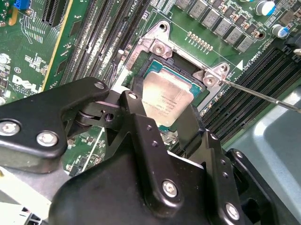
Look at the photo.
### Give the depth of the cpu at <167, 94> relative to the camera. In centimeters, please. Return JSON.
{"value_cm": 14.7}

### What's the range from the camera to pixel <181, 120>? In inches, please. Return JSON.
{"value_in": 6.1}

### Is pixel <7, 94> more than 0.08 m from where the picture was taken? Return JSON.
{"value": true}

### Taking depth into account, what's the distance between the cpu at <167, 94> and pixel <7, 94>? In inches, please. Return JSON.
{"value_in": 5.4}

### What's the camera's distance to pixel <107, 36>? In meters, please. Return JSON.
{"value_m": 0.131}

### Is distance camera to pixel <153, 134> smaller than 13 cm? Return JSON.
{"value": true}

